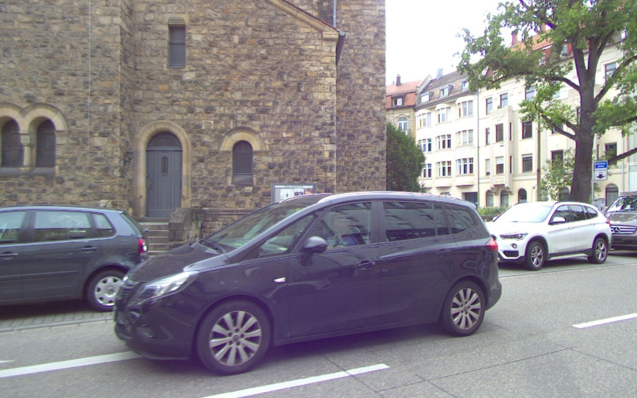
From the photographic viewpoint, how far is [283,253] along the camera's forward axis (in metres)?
3.96

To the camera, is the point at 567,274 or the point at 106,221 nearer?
the point at 106,221

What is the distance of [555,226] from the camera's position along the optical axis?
10.2 metres

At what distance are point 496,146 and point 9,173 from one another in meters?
47.3

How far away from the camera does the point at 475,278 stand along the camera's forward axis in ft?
16.9

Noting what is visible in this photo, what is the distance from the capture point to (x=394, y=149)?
878 inches

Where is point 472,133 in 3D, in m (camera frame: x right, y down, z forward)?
(19.46, -8.01, 52.50)

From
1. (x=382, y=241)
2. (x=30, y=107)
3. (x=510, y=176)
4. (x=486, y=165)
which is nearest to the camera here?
(x=382, y=241)

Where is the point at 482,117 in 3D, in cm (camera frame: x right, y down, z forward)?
(2016, -967, 5132)

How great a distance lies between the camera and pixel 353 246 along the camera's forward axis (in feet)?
14.0

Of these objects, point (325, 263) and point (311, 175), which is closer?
point (325, 263)

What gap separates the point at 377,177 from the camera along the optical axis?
55.7 feet

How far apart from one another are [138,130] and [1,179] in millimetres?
4067

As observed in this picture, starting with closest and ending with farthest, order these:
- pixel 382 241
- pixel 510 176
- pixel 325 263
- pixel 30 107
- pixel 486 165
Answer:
pixel 325 263, pixel 382 241, pixel 30 107, pixel 510 176, pixel 486 165

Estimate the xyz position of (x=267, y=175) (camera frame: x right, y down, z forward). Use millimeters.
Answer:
(-1676, -756, 13600)

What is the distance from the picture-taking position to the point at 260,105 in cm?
1357

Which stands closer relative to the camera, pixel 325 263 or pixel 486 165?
pixel 325 263

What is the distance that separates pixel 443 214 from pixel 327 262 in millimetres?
1757

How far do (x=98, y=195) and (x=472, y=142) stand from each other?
48.4 meters

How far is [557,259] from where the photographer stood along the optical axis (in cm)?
1109

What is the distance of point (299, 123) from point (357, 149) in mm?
3913

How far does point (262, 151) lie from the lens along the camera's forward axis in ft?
44.4

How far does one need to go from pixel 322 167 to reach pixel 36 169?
864cm
